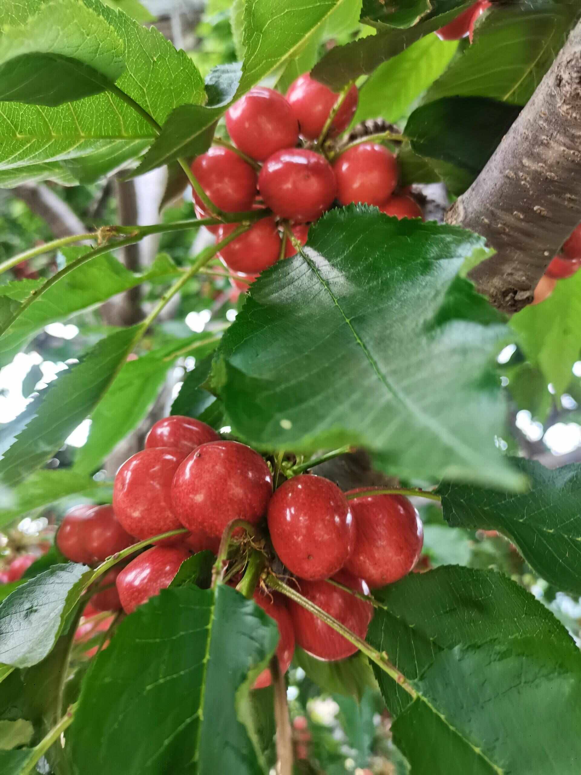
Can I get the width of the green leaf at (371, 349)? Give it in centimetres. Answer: 4.6 centimetres.
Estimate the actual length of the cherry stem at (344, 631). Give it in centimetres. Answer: 4.1 centimetres.
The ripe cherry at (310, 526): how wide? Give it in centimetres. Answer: 2.3 centimetres.
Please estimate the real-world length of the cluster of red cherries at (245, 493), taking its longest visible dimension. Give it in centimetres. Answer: 8.3 centimetres.
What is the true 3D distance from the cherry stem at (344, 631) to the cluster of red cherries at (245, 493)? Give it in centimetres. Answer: 3.7 centimetres.
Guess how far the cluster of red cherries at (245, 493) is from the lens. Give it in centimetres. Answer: 16.9 centimetres.
